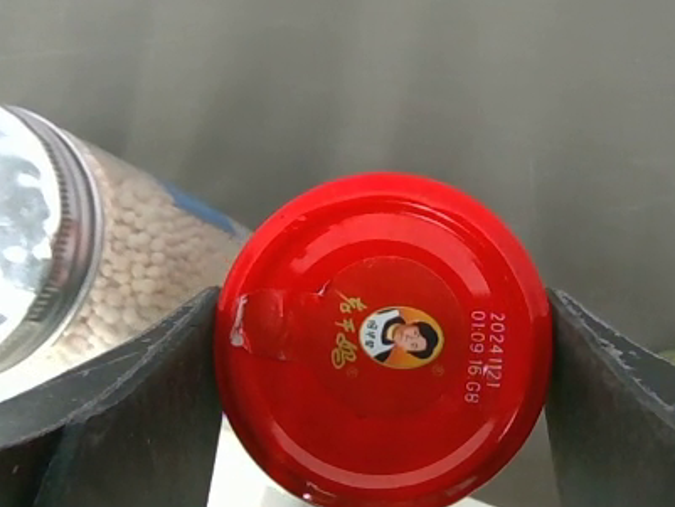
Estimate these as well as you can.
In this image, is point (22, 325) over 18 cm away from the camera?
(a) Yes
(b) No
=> b
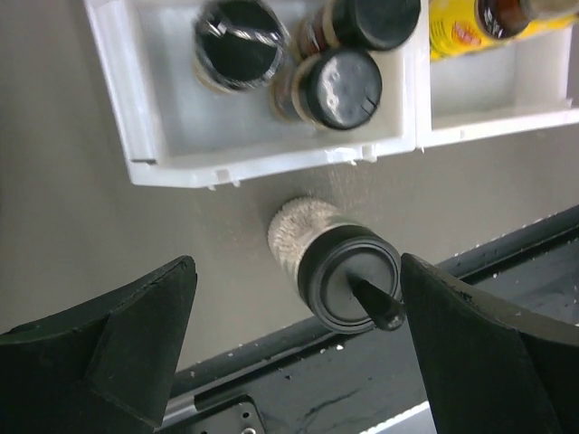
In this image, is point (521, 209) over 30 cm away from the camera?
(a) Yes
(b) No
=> a
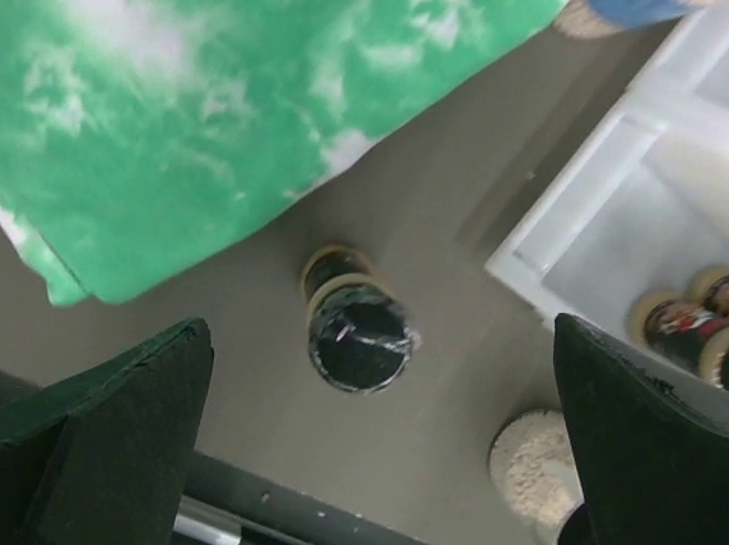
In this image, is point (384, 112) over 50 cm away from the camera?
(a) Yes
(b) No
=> b
